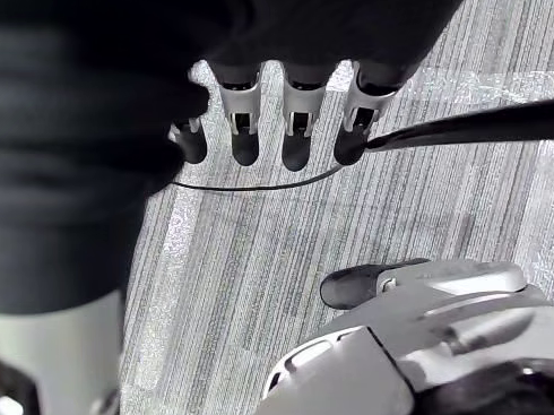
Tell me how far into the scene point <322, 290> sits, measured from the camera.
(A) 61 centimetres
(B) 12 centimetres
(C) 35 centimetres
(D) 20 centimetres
A
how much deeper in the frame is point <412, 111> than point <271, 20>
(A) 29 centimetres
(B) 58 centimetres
B
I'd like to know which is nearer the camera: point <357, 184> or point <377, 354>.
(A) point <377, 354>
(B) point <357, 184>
A
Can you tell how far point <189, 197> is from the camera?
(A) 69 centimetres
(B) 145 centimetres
A
